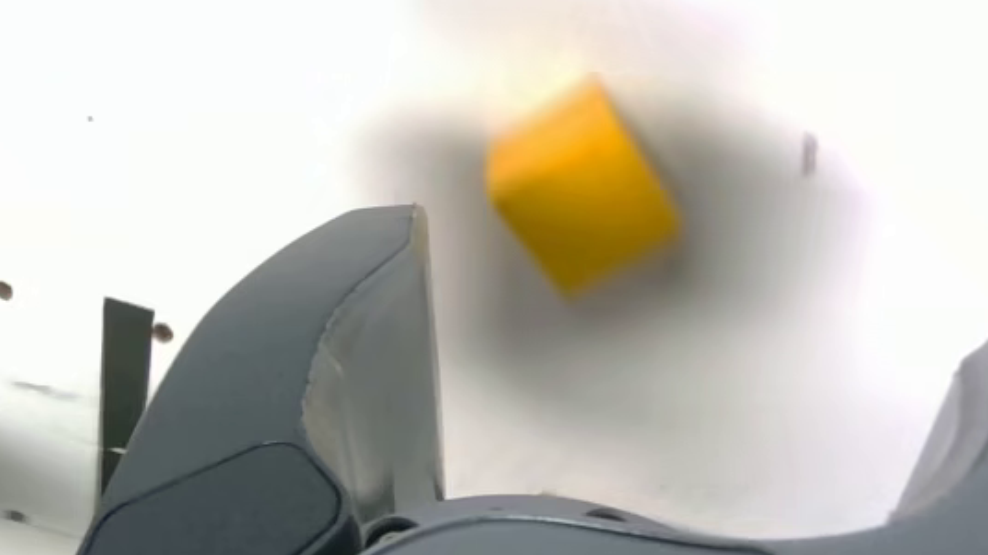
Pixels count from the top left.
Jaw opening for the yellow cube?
~41mm
